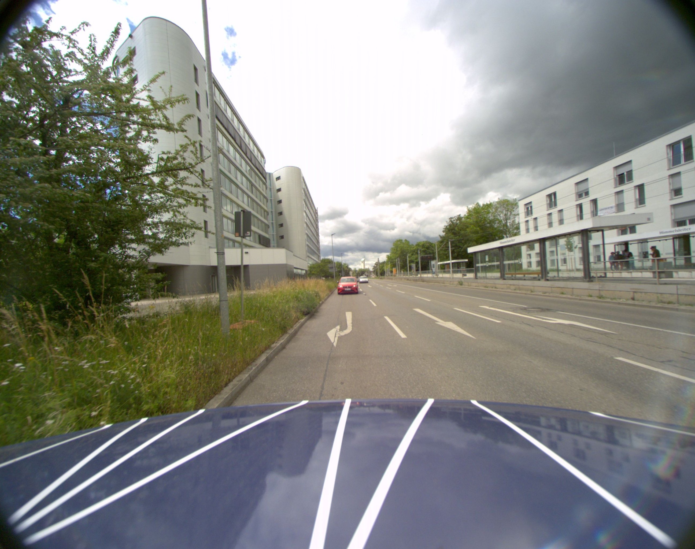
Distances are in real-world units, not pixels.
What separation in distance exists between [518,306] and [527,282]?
5765 millimetres

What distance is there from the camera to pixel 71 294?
4603mm

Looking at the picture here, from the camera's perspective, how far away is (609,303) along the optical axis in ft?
30.7

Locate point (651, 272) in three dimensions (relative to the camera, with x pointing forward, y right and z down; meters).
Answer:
(8.57, 10.61, -0.18)

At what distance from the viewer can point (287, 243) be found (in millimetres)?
66566

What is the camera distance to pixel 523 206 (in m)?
44.8

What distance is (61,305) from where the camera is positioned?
4.25m

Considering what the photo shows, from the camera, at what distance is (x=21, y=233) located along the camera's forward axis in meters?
3.18

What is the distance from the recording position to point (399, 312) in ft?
31.3

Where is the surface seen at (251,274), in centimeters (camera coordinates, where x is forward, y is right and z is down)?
(3409, -1364, -41)

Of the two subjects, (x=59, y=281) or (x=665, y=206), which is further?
(x=665, y=206)

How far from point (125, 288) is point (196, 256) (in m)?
28.1

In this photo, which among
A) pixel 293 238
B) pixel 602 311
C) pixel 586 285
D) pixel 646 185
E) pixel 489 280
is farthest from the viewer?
pixel 293 238

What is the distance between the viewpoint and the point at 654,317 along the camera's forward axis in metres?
7.14

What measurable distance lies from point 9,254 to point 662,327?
13.2 meters

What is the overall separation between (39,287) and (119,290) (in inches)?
39.9

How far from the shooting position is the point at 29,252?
4.05 m

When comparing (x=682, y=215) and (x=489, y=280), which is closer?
(x=489, y=280)

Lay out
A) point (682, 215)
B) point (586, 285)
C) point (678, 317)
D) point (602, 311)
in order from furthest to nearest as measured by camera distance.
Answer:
1. point (682, 215)
2. point (586, 285)
3. point (602, 311)
4. point (678, 317)

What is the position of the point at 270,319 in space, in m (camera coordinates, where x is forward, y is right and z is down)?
(6.46, -2.07, 1.13)

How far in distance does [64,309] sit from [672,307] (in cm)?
1564

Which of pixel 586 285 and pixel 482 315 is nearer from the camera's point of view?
pixel 482 315

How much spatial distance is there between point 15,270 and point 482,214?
211 feet
